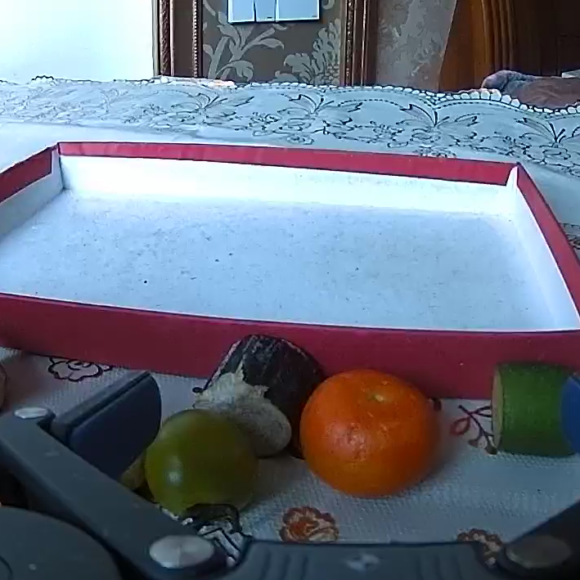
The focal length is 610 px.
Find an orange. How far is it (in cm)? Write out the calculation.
Location: (367, 434)
Endpoints: (299, 433), (438, 433)
Size in pixels = 438 - 299 = 139 px
True size ≈ 4.3 cm
Distance = focal length × true size / size in pixels = 610 × 4.3 / 139 = 18.9 cm
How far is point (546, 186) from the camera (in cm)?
44.3
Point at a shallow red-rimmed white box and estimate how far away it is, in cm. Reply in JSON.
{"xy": [435, 272], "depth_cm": 31.5}
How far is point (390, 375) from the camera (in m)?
0.198
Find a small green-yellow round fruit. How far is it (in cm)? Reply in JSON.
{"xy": [199, 457], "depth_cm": 16.2}
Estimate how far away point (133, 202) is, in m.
0.378
